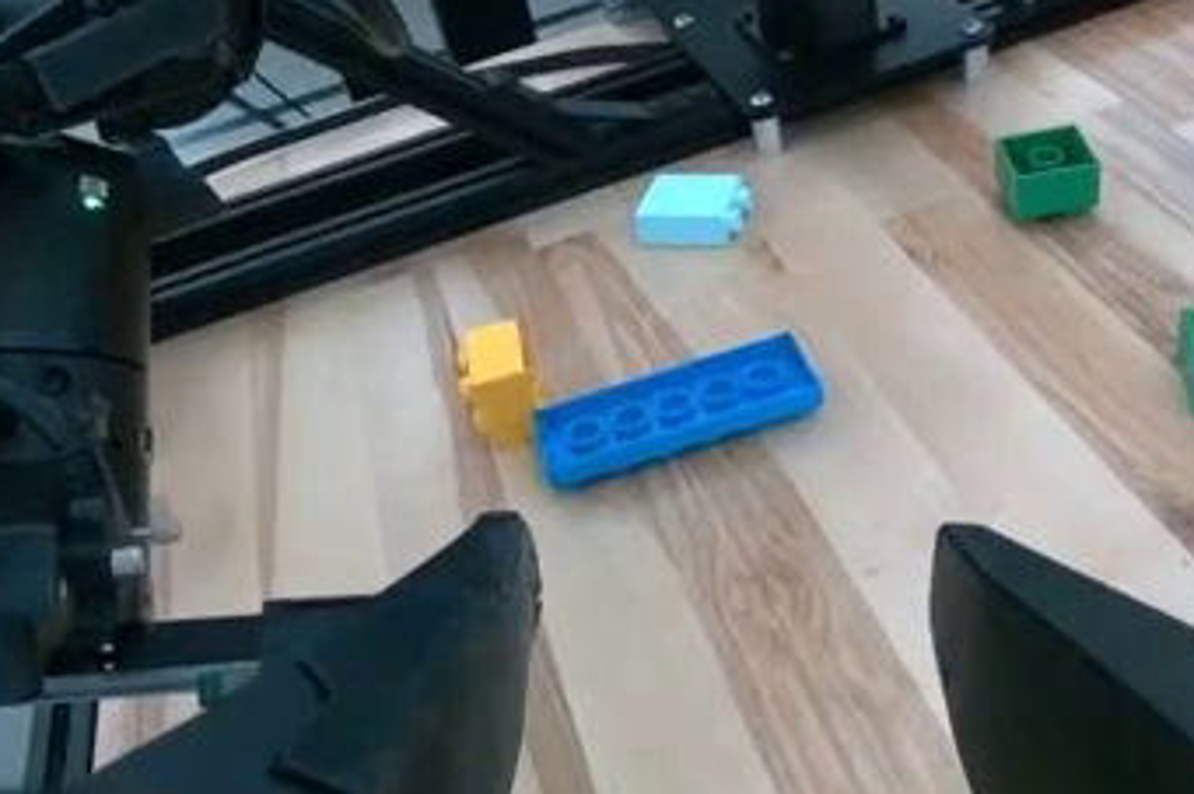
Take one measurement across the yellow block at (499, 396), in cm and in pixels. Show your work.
Actual size ≈ 4.4 cm
Opposite edges: (490, 324), (505, 445)
Size in the image = √((505 − 490)² + (445 − 324)²) = 122 px
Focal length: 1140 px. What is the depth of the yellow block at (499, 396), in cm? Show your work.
Distance from the camera = focal length × actual size / size in the image = 1140 × 4.4 / 122 = 41.1 cm
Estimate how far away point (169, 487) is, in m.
0.43
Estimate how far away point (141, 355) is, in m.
0.27
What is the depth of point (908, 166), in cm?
49.6
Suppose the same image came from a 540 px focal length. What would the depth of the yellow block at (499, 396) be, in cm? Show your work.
Distance from the camera = focal length × actual size / size in the image = 540 × 4.4 / 122 = 19.5 cm
